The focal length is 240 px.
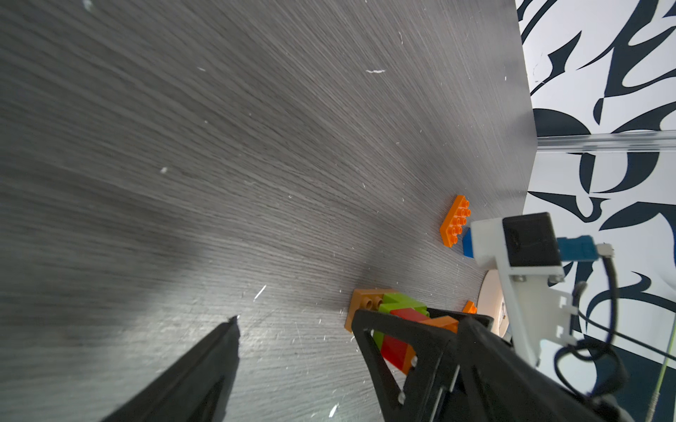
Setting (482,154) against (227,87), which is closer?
(227,87)

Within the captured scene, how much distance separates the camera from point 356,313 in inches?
7.02

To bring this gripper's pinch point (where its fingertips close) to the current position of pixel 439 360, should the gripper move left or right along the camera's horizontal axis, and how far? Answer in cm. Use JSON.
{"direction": "right", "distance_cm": 4.9}

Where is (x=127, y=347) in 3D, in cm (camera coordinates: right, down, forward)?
(-9.5, 5.9, 10.4)

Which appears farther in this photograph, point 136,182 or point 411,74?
point 411,74

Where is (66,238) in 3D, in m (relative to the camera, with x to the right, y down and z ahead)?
(-0.103, 0.012, 0.088)

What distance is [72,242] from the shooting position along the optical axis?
8.9 cm

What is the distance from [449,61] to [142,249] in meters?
0.322

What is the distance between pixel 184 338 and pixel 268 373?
6.3cm

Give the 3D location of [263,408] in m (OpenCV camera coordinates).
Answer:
(-0.053, 0.127, 0.156)

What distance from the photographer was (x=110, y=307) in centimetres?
9.8

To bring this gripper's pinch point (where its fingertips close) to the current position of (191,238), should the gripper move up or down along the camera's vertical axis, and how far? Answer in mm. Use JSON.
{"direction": "up", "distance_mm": 34}

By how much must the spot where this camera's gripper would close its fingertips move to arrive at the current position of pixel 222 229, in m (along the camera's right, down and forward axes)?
(-0.064, -0.038, 0.030)

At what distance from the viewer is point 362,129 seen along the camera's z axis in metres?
0.189

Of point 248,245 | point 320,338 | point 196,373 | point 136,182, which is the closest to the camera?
point 196,373

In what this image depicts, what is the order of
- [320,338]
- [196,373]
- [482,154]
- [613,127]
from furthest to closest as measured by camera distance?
[613,127] → [482,154] → [320,338] → [196,373]

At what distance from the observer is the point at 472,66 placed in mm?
322

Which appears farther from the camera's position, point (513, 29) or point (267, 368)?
point (513, 29)

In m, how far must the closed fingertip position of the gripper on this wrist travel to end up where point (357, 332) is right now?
0.089

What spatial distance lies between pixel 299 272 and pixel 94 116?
0.406ft

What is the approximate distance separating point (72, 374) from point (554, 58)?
0.810 meters

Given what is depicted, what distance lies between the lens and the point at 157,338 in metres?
0.111

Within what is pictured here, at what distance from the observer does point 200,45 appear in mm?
109

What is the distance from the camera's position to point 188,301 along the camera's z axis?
11.8cm

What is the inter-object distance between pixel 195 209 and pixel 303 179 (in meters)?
0.064

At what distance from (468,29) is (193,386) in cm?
40.4

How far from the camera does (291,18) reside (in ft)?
0.451
